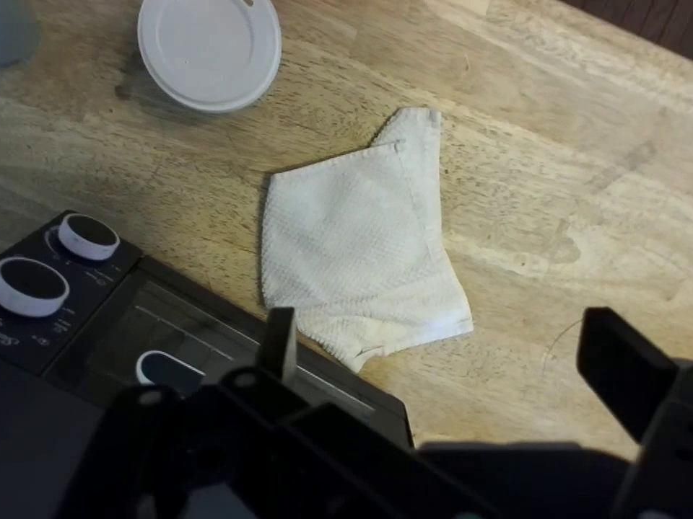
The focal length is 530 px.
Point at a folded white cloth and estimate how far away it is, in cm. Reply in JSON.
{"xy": [358, 231], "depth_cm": 48.6}
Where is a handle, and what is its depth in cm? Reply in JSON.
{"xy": [165, 368], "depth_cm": 30.9}
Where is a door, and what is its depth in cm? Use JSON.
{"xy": [183, 314], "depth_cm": 43.3}
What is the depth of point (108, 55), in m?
0.440
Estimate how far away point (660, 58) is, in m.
0.483
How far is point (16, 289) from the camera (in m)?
0.315
